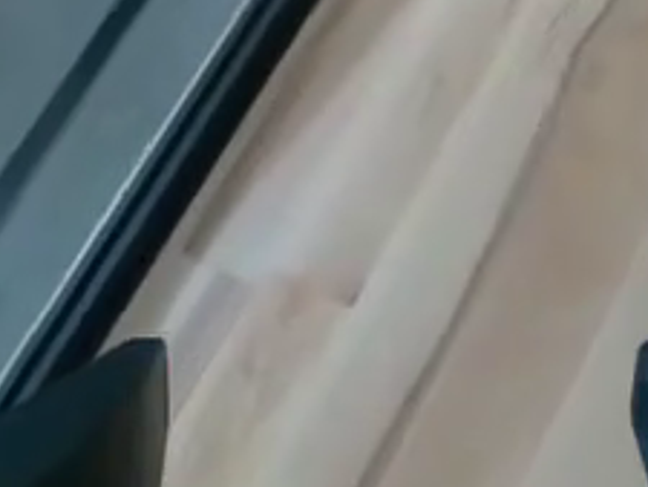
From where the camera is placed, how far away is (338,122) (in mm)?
402

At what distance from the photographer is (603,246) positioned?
331 mm

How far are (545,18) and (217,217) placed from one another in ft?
0.53

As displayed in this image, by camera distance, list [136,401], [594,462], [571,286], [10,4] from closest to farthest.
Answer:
[136,401] < [594,462] < [571,286] < [10,4]

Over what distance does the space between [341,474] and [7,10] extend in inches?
80.23

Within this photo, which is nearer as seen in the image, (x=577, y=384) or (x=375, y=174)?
(x=577, y=384)

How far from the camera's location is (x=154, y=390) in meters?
0.10

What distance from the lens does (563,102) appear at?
0.36m

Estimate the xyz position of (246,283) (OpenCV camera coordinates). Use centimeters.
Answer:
(-3.2, 1.6, 38.6)

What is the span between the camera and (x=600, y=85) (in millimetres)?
358

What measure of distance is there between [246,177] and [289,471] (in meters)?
0.13

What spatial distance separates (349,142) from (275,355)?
96 mm

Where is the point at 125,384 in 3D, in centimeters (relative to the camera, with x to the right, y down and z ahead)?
(-2.0, 1.4, 9.2)

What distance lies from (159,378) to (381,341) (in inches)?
9.89

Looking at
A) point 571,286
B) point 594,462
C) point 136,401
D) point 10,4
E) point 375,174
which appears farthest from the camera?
point 10,4

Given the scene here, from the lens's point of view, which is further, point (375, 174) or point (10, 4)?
point (10, 4)

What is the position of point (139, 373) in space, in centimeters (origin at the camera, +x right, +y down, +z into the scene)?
(-1.9, 1.3, 9.5)

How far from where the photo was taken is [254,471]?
349mm

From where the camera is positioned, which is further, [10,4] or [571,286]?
[10,4]

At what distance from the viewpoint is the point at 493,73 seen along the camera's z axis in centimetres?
38.0

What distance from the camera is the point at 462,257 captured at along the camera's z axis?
351mm

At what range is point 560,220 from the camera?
342 millimetres

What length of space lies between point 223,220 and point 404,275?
9.1 cm
